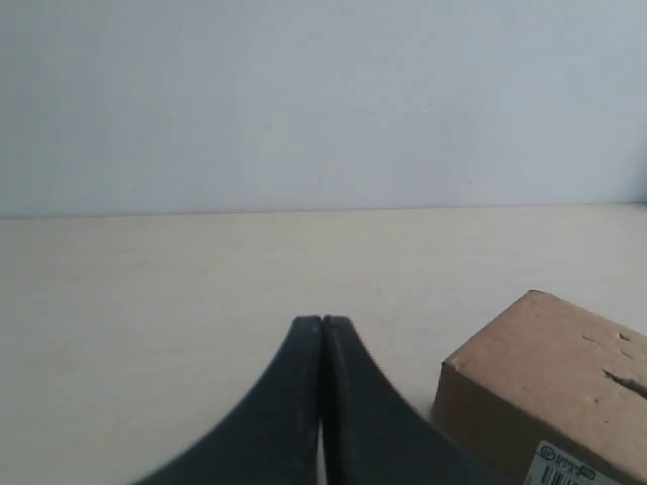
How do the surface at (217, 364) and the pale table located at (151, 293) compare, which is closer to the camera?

The surface at (217, 364)

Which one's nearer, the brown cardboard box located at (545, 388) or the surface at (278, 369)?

The surface at (278, 369)

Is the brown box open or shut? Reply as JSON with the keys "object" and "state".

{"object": "brown box", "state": "shut"}

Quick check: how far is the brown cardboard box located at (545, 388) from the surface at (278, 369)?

Approximately 22.2 cm

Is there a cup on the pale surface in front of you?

No, there is no cup in view.

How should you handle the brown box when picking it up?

Grip it gently but firmly on opposite sides so that the cardboard isn't crushed.

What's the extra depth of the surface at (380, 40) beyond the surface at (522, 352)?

Approximately 33.7 cm

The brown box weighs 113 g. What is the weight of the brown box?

113 g

